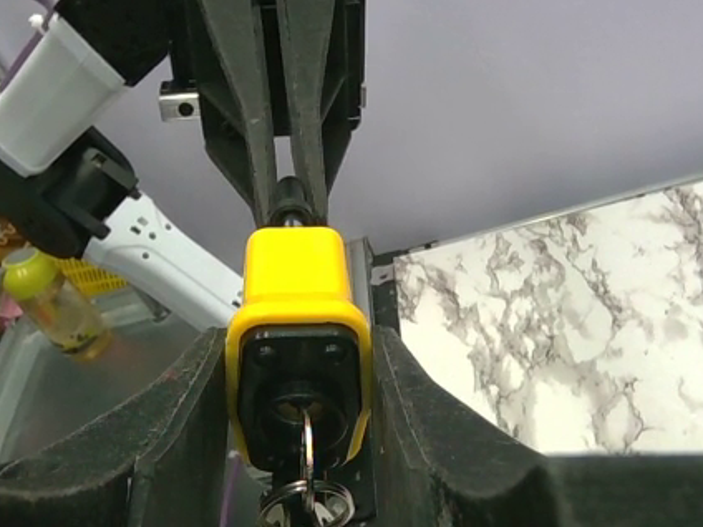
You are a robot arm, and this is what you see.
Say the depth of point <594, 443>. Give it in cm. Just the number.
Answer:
58.7
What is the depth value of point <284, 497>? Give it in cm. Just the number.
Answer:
12.4
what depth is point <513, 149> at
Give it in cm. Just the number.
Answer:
79.6
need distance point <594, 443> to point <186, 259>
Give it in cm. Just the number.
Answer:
39.4
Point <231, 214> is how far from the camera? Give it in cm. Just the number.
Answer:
84.6
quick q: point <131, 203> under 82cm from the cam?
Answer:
Yep.
